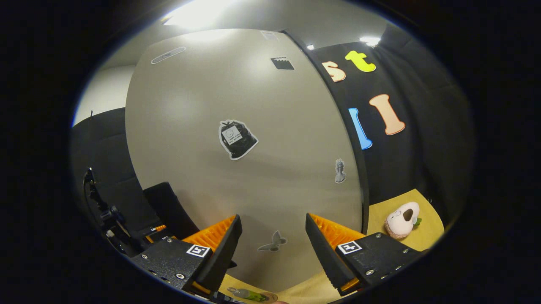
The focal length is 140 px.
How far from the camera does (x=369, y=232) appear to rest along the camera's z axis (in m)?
0.37

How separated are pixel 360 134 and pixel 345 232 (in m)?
0.81

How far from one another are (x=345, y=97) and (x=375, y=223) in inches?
34.83

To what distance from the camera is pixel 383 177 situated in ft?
2.00

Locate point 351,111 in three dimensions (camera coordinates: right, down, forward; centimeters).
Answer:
(53.1, -32.4, 74.2)

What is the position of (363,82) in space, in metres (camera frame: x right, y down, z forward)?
(0.693, -0.610, 0.697)

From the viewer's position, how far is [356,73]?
72.5 cm

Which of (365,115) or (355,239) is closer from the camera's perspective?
(355,239)

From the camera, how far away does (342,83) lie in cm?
78.1

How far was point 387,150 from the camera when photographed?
609 millimetres

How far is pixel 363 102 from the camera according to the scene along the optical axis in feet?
2.30

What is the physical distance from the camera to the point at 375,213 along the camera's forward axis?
17.94 inches

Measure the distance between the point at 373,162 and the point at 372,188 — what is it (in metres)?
0.18

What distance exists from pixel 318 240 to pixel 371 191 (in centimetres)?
80.9

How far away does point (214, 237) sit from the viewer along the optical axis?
8.8cm

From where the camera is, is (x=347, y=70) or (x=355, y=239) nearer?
(x=355, y=239)
